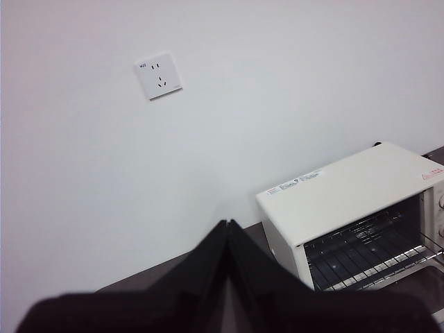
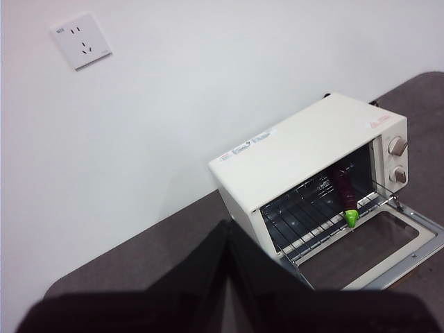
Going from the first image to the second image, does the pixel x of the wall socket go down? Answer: yes
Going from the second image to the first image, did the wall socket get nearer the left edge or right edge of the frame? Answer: right edge
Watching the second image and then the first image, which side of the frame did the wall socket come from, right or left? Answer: left
